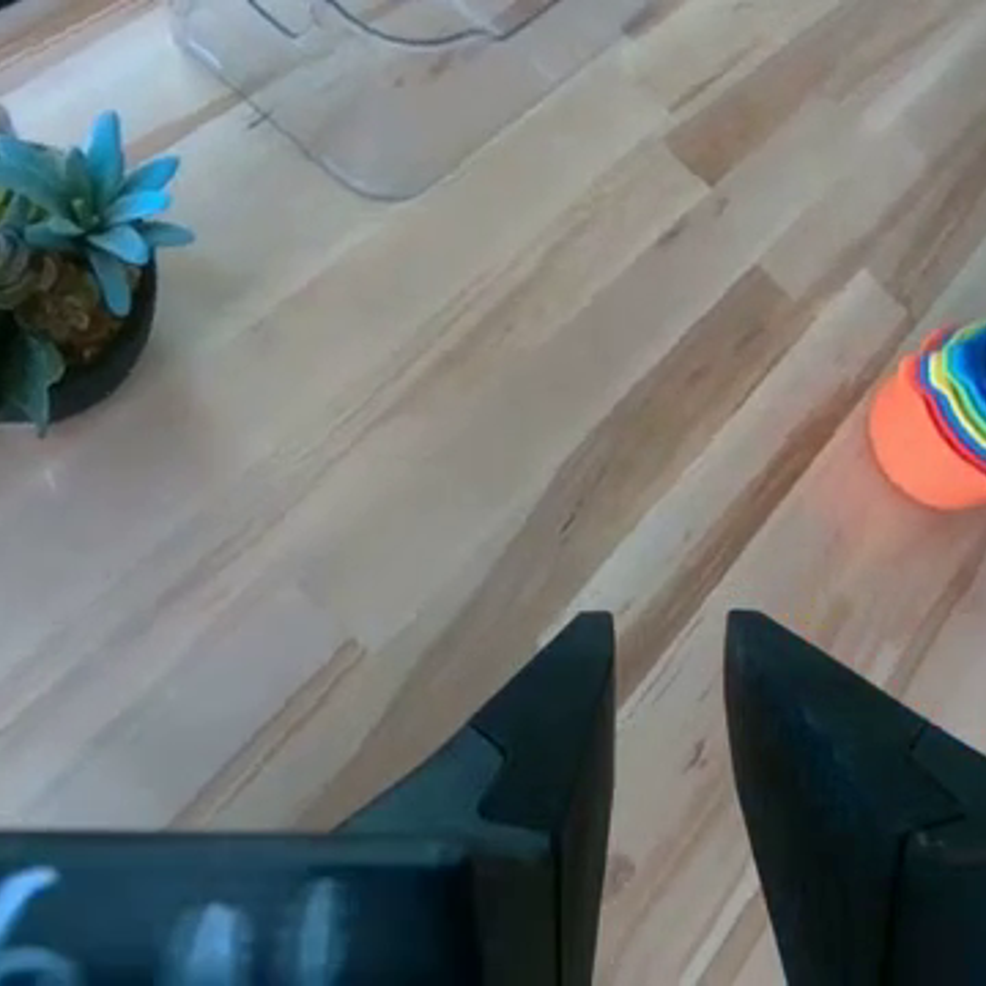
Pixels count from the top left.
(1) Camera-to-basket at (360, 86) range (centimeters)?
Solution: 43.2
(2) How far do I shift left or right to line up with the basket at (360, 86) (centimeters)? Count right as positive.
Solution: -12.8
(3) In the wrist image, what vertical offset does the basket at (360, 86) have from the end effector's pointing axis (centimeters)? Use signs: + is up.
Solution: 9.9
